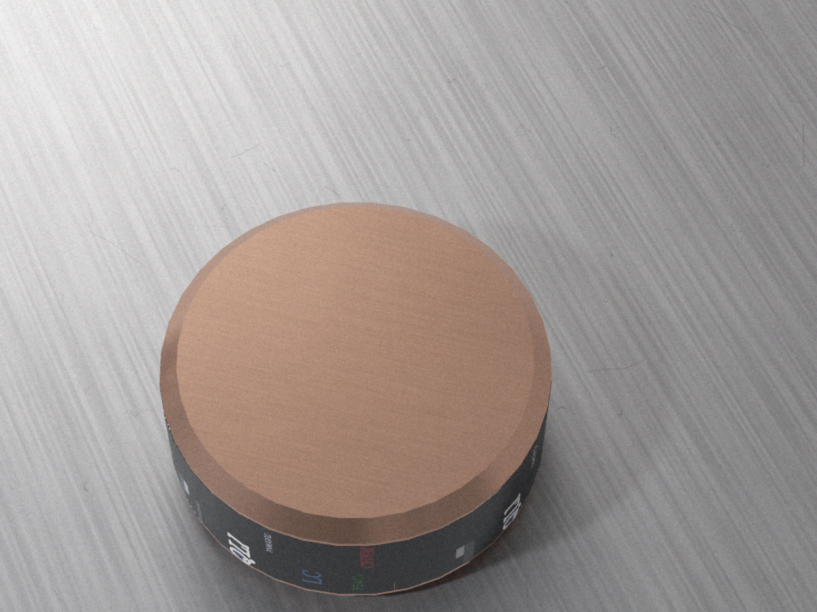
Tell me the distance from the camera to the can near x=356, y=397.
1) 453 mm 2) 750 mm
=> 1
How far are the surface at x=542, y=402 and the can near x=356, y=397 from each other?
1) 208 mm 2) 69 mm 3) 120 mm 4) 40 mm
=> 4
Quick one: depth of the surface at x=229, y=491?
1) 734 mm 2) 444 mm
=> 2
